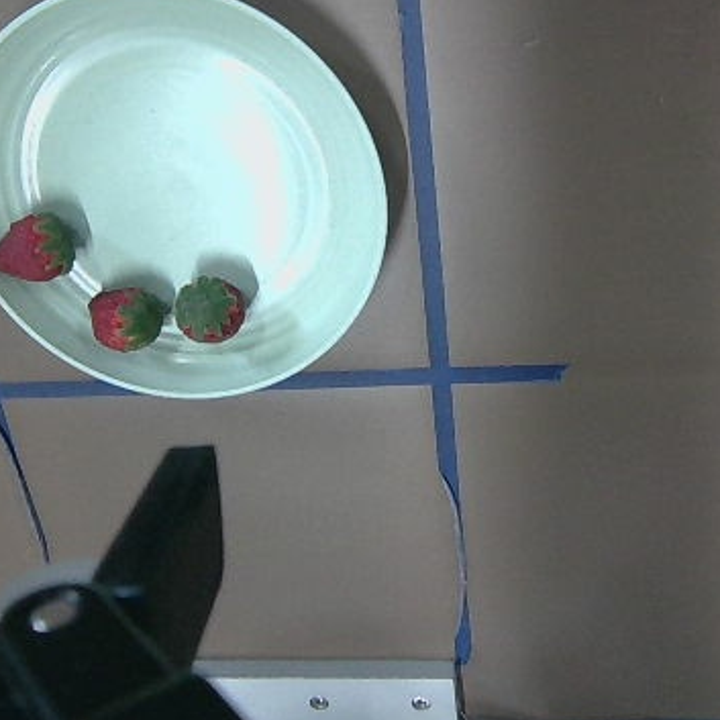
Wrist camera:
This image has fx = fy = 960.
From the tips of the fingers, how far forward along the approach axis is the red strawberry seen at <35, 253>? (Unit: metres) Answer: 0.265
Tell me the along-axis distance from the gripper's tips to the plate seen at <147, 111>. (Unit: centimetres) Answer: 27.3
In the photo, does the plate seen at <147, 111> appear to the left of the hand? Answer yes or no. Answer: Yes
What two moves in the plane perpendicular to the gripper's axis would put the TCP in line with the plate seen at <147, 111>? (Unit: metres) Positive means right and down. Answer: [-0.144, -0.038]
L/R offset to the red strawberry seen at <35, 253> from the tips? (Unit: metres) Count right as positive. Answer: -0.196
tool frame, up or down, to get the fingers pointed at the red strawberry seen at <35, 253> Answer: down
